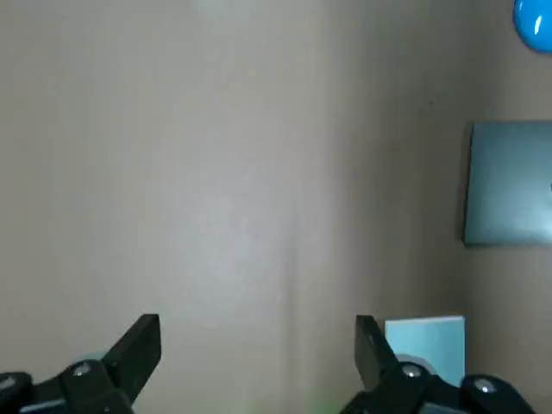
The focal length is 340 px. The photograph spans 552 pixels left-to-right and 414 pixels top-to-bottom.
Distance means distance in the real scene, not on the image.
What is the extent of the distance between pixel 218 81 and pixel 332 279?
0.411 m

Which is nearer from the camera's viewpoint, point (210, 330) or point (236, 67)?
point (236, 67)

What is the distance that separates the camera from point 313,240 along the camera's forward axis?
0.614 metres

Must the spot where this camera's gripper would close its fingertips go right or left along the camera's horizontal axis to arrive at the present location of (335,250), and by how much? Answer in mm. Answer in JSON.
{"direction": "right", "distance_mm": 115}

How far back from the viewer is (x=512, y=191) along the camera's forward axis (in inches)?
23.16

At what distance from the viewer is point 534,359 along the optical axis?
2.076ft

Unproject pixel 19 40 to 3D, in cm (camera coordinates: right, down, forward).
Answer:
(-45.2, -29.9, 58.3)

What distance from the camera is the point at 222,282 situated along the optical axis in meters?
0.631

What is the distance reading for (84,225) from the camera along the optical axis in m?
0.625

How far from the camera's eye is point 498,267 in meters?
0.612

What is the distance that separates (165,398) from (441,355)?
0.547 meters

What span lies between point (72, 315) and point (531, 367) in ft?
2.926

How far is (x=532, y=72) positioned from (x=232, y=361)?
74.9 centimetres

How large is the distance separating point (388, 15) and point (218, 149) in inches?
14.44

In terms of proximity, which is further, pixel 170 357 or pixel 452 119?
pixel 170 357

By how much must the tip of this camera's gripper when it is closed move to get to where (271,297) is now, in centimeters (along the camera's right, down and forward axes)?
(-0.4, 11.2, 47.6)

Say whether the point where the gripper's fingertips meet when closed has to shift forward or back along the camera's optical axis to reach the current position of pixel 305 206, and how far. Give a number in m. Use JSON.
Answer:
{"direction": "forward", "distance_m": 0.449}

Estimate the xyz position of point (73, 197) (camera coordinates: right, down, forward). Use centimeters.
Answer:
(-37.9, -2.6, 61.8)

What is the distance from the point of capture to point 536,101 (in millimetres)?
569

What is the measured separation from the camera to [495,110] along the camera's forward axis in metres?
0.573

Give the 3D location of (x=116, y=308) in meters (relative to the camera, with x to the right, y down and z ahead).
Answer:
(-0.311, 0.187, 0.644)

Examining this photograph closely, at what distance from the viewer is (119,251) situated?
2.063 ft

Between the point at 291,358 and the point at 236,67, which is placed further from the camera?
the point at 291,358

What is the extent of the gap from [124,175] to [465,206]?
0.620 meters

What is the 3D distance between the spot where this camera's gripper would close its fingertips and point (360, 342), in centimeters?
4.8
